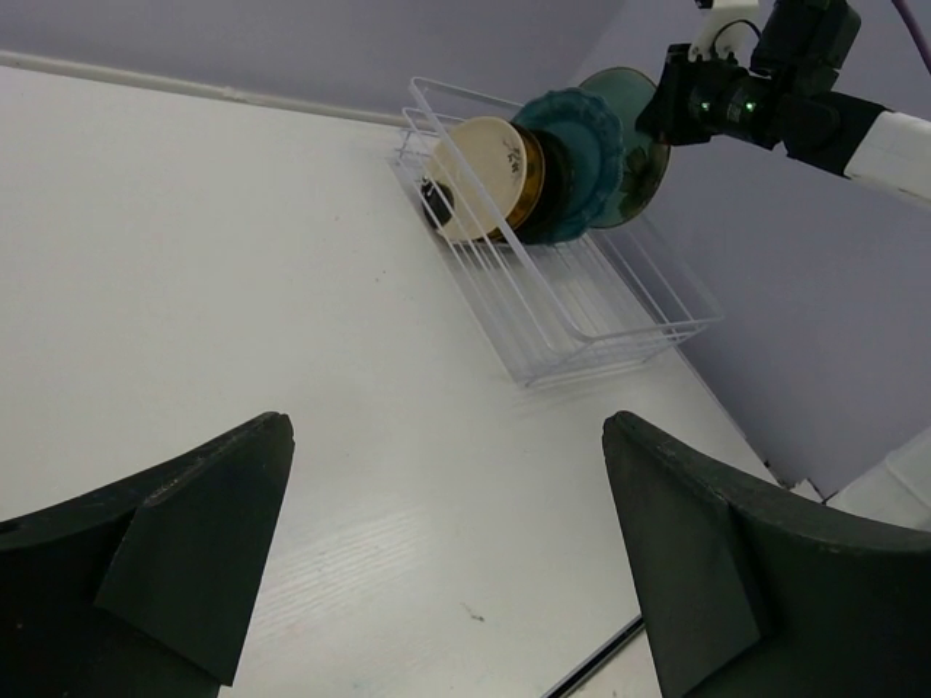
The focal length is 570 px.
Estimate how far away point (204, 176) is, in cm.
56.7
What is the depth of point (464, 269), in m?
0.692
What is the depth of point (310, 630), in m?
0.368
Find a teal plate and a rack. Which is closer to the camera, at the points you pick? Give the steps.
Teal plate: at (573, 115), depth: about 71.0 cm
Rack: at (608, 298), depth: about 83.5 cm
Comparison: 71.0 < 83.5
Answer: teal plate
